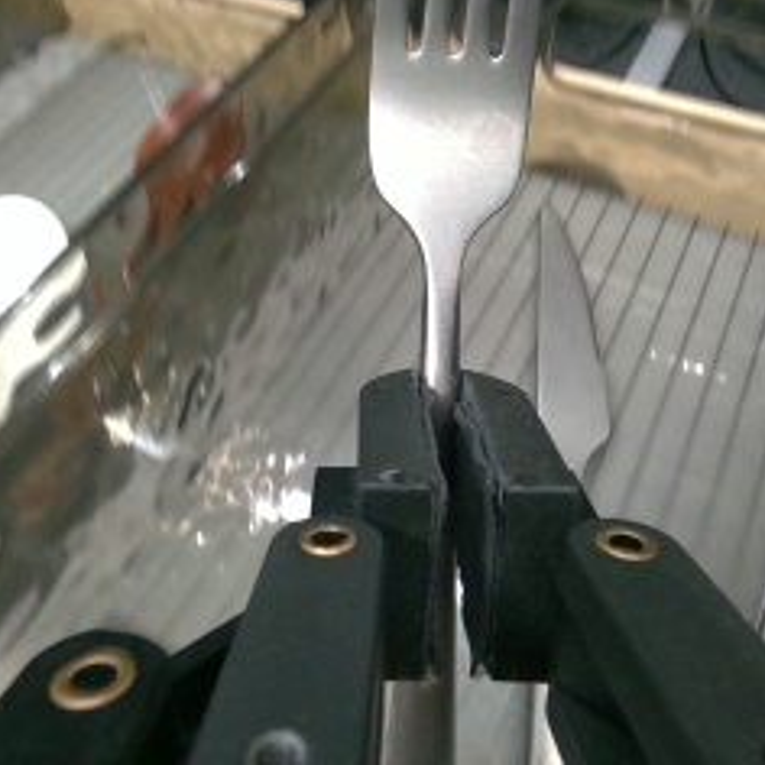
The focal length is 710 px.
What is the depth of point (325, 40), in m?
0.209
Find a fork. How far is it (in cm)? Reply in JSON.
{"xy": [448, 95], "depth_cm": 8.5}
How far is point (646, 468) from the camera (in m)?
0.198
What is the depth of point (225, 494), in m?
0.200
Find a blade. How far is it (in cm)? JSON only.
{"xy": [575, 393], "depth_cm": 21.1}
